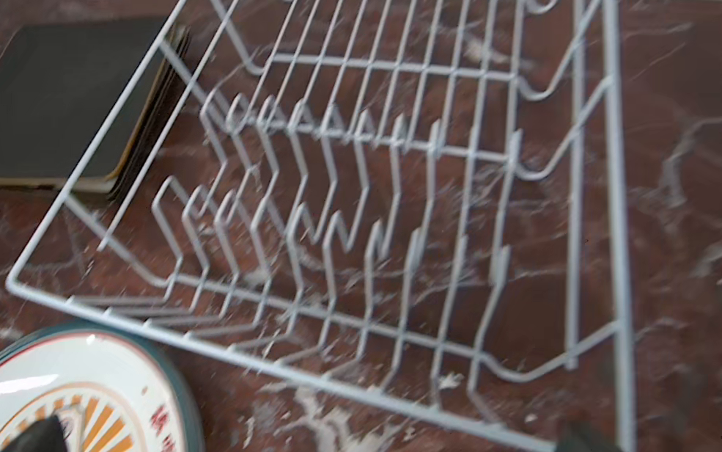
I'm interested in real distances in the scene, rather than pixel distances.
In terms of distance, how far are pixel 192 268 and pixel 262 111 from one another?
0.154 meters

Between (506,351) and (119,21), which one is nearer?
(506,351)

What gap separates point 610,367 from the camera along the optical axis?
354 millimetres

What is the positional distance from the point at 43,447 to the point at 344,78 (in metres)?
0.436

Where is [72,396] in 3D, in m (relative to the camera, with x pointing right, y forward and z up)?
(-0.209, 0.351, -0.114)

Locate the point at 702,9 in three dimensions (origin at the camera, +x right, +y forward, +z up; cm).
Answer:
(31.6, 48.5, 19.3)

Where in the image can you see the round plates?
(74, 449)

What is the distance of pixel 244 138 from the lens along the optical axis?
18.14 inches

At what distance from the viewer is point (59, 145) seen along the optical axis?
16.72 inches

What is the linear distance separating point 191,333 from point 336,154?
0.607 ft

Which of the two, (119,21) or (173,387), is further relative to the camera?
(119,21)

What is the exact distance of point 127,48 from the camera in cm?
47.5

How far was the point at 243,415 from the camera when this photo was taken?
354mm

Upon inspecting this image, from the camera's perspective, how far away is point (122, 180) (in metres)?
0.422

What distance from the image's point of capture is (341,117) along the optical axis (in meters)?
0.462

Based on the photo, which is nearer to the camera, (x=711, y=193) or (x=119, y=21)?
(x=711, y=193)

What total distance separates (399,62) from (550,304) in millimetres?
249

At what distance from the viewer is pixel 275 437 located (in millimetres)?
347
